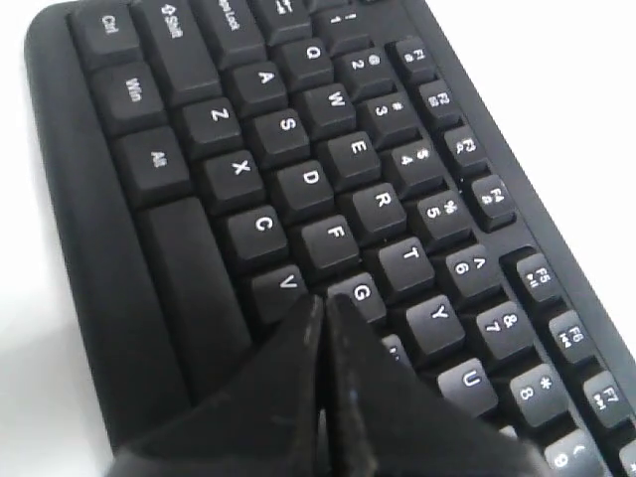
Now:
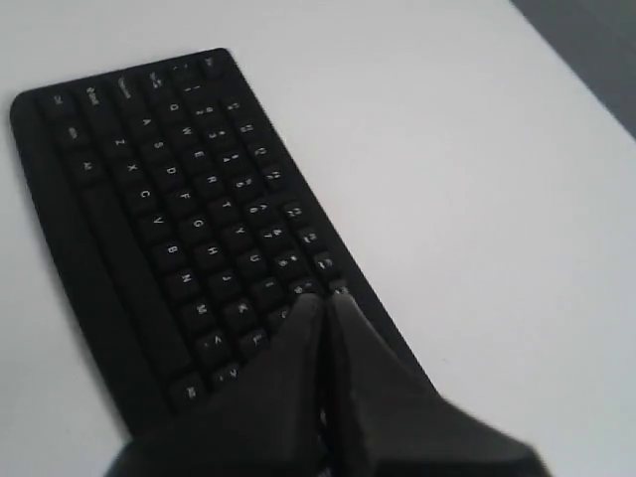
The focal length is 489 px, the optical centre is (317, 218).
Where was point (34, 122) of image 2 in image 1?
[64, 65]
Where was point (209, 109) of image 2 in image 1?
[373, 60]
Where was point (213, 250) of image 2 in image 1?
[386, 350]
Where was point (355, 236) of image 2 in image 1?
[607, 307]
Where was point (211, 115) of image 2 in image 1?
[377, 71]
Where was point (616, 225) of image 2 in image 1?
out of view
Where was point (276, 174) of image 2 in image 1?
[497, 194]
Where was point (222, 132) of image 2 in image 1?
[397, 105]
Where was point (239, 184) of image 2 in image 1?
[431, 210]
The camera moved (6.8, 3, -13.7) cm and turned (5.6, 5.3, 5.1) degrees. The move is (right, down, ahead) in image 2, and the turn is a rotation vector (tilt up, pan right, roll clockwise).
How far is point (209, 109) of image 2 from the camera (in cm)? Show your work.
Match in image 1: (373, 60)
Lens distortion: small
Corrected for the turn = (373, 60) rotated by (-5.6, -5.3, -5.1) degrees = (315, 110)
Shift in x = 315 - 209 = 106 px
Pixels from centre = 315 - 317 = -2 px
Depth = (focal length · move right - pixels from centre · move ahead) / shift = (489 · 6.8 - (-2) · (-13.7)) / 106 = (3325.2 - 27.4) / 106 = 3297.8 / 106 = 31.1 cm
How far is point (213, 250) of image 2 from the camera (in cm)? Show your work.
Match in image 1: (386, 350)
Lens distortion: small
Corrected for the turn = (386, 350) rotated by (-5.6, -5.3, -5.1) degrees = (356, 396)
Shift in y = 396 - 250 = 146 px
Pixels from centre = 396 - 218 = 178 px
Depth = (focal length · move down - pixels from centre · move ahead) / shift = (489 · 3 - 178 · (-13.7)) / 146 = (1467 - (-2438.6)) / 146 = 3905.6 / 146 = 26.8 cm
